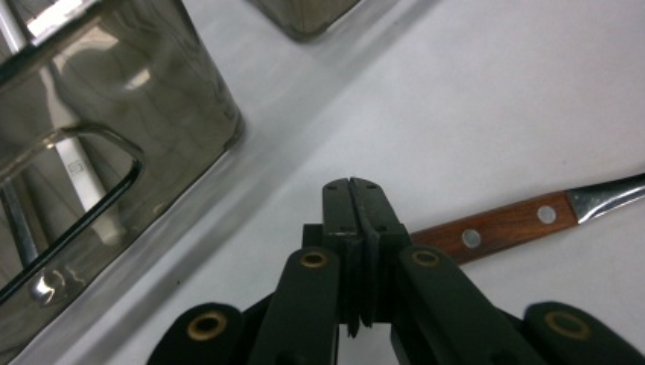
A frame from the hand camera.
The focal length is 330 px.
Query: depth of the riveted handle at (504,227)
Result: Around 10.8 cm
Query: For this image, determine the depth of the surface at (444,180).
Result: Around 12.3 cm
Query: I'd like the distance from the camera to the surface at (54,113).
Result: Around 6.3 cm
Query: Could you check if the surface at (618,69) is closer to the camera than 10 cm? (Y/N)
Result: N
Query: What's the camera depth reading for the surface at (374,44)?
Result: Around 14.0 cm
